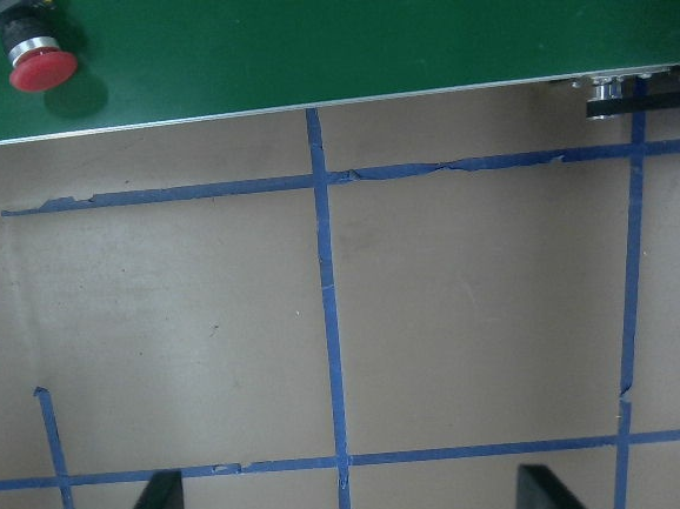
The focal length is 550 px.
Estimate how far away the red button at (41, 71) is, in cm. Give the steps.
Real span ≈ 3.9 cm
Endpoints: (10, 82), (75, 60)
Apparent span = sqrt((75 - 10)^2 + (82 - 60)^2) = 69 px
Distance from the camera = focal length * real span / apparent span = 550 * 3.9 / 69 = 31.1 cm
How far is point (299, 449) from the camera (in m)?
0.470
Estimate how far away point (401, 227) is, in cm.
42.4
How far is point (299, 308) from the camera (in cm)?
44.0
